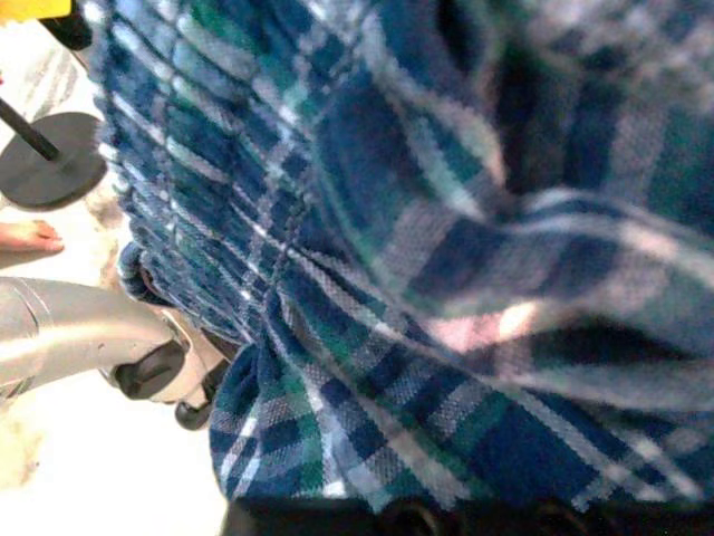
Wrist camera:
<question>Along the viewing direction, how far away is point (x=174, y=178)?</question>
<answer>10.1 centimetres</answer>
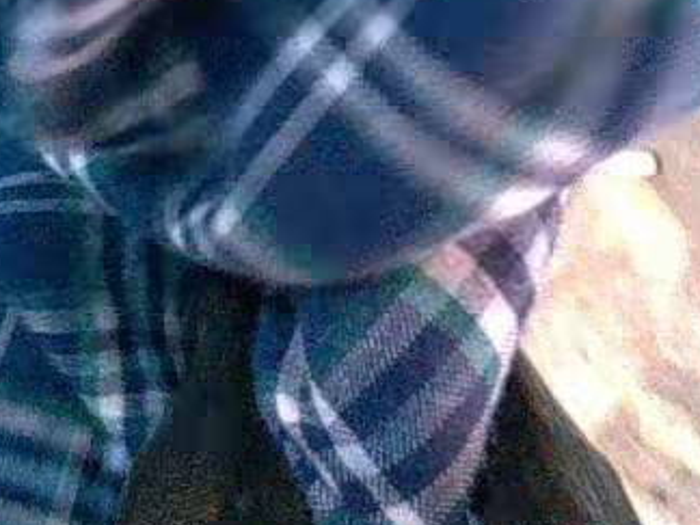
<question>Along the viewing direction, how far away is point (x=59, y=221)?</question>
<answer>8.4 centimetres</answer>
